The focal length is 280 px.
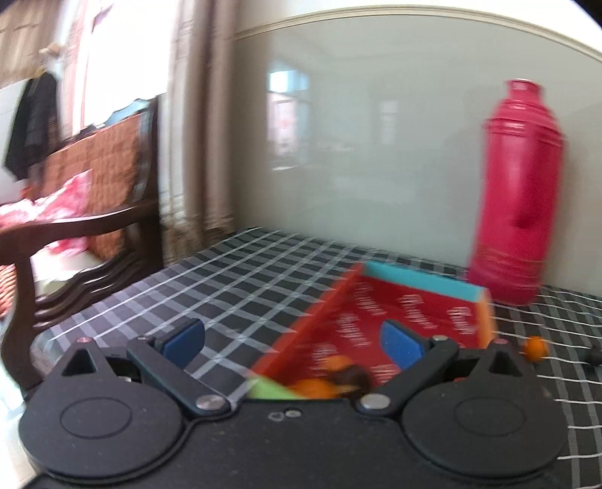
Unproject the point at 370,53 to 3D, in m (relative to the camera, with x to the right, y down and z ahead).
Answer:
(0.157, -0.424, 0.464)

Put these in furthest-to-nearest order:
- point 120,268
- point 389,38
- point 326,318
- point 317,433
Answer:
point 120,268
point 389,38
point 326,318
point 317,433

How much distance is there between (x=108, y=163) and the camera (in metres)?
0.760

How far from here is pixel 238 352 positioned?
0.270 metres

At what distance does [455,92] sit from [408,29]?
0.170 meters

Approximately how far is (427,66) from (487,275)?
16.23 inches

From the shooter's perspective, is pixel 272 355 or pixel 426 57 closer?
pixel 272 355

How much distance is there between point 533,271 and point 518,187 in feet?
0.463

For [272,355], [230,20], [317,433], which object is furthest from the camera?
[230,20]

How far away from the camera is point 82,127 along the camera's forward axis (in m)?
1.219

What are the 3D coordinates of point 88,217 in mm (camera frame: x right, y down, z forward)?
(-479, -86, 516)

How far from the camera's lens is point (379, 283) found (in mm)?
352

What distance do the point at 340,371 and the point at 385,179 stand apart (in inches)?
17.22

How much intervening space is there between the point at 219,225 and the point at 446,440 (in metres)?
0.678

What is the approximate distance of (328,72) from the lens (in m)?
0.521

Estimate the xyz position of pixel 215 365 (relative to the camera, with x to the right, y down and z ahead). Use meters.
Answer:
(-0.078, 0.106, 0.250)

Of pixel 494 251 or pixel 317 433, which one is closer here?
pixel 317 433

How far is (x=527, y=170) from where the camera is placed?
26.5 cm

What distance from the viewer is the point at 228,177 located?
0.658m

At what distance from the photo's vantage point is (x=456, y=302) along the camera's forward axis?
0.303 metres

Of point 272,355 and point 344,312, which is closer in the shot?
point 272,355

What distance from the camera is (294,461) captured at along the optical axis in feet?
0.140

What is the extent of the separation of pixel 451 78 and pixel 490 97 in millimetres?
86
